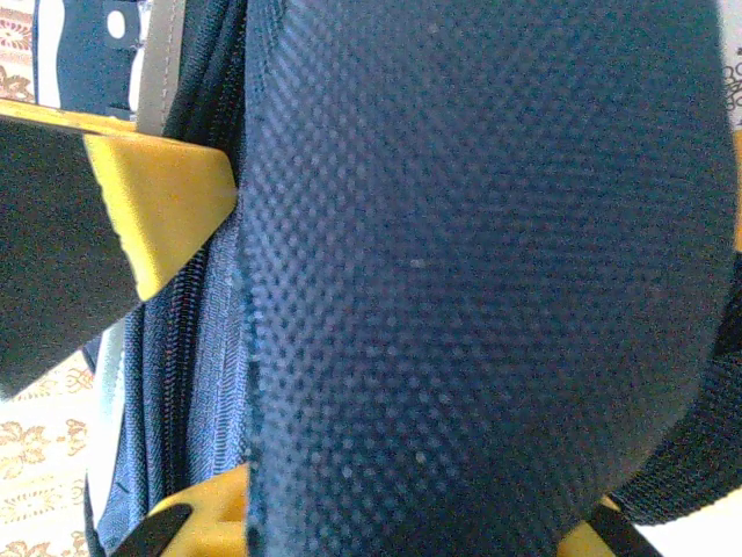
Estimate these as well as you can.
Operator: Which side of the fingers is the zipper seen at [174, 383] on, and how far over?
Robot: 0.059 m left
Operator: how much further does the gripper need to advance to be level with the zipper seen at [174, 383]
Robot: 0.037 m
